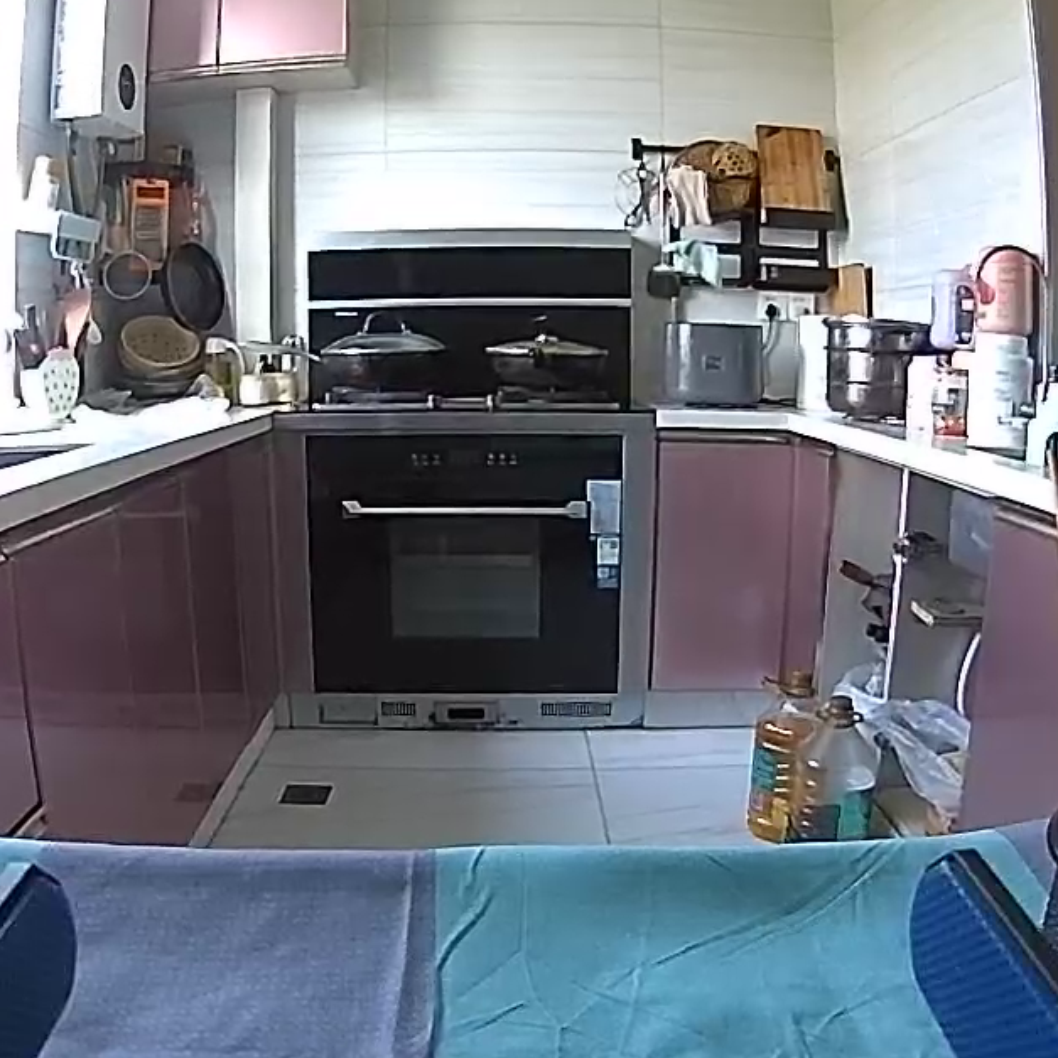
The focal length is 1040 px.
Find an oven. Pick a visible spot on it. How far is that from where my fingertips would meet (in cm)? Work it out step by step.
Where the fingertips would meet: pixel (490, 844), depth ≈ 13.1 cm
Oven: pixel (478, 552), depth ≈ 249.5 cm
Ahead = object depth - fingertip depth = 249.5 - 13.1 = 236.4 cm
Right of the fingertips ≈ -3.3 cm
Down from the fingertips ≈ -8.4 cm
Distance = √(ahead² + right² + down²) = √(236.4² + (-3.3)² + (-8.4)²) = 236.6 cm
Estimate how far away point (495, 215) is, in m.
2.850
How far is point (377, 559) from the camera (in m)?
2.496
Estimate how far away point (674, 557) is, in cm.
249.7
